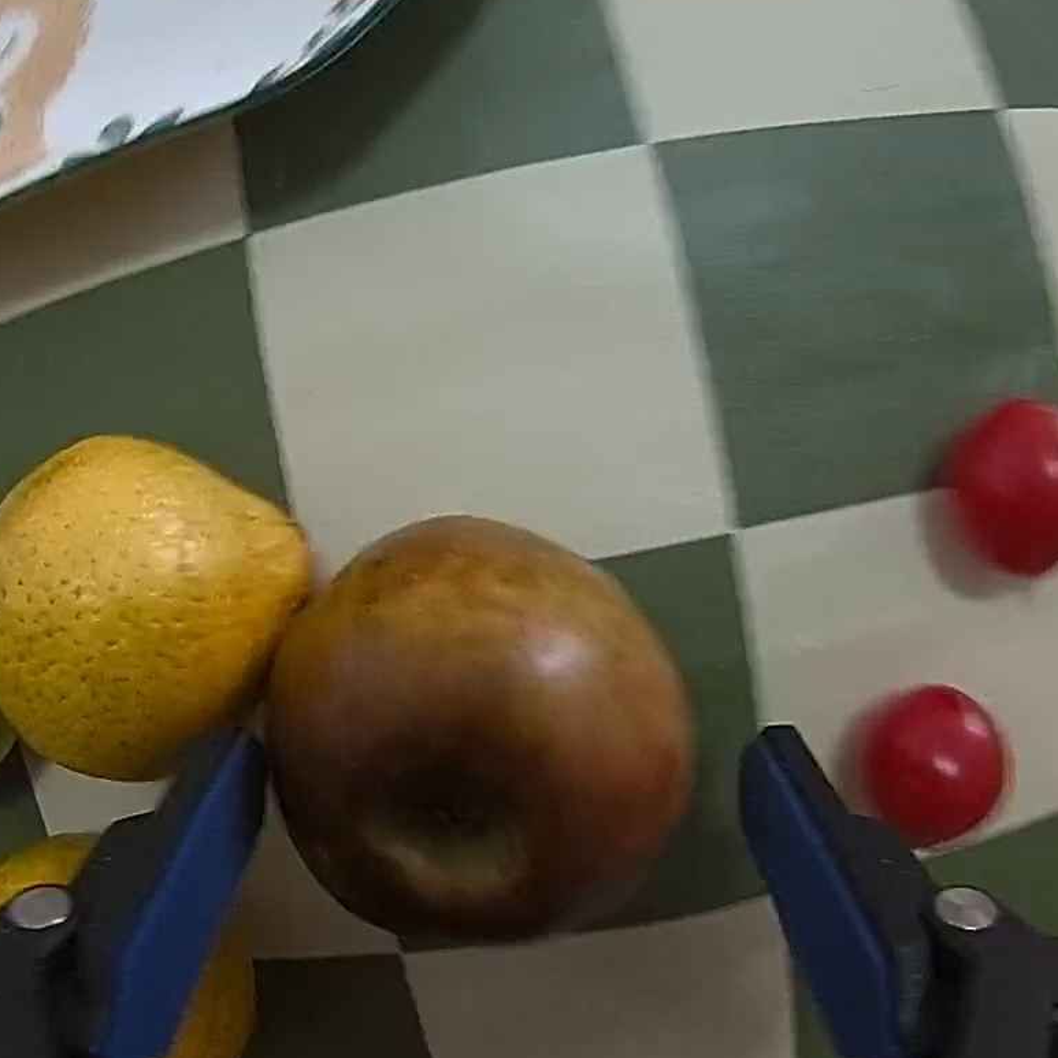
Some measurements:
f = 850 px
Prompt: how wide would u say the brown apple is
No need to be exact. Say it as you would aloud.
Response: fifty-eight millimetres

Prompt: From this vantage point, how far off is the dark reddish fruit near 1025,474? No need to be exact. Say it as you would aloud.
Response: one hundred twenty-nine millimetres

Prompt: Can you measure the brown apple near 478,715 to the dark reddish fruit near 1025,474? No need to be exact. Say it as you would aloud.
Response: one hundred five millimetres

